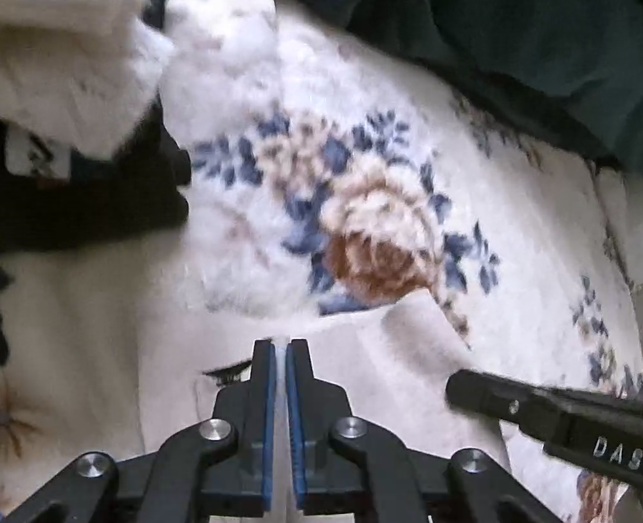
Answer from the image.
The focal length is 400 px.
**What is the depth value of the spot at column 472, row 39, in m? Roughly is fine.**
Estimated at 0.31m.

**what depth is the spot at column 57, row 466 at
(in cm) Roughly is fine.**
Estimated at 12cm.

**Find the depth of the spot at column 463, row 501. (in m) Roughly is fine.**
I'd say 0.06m.

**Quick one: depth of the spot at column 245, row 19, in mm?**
Somewhere near 250mm.

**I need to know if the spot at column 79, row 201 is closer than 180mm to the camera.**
yes

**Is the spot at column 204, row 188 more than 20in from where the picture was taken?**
no

